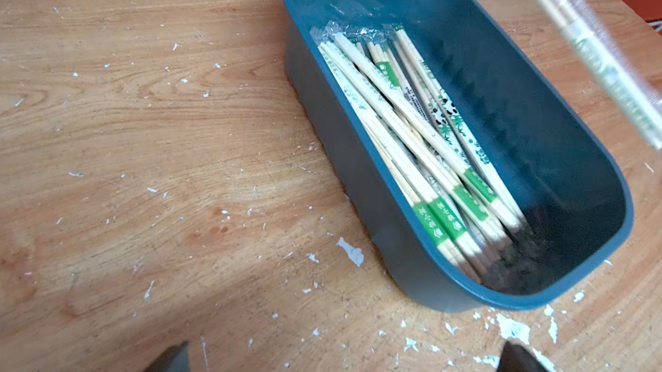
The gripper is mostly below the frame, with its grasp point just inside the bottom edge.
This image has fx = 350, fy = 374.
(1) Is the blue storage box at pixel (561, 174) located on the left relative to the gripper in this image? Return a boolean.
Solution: False
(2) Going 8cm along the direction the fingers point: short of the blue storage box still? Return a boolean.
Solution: True
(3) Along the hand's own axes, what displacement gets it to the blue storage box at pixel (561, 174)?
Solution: Right: 16.1cm, down: 3.4cm and forward: 16.1cm
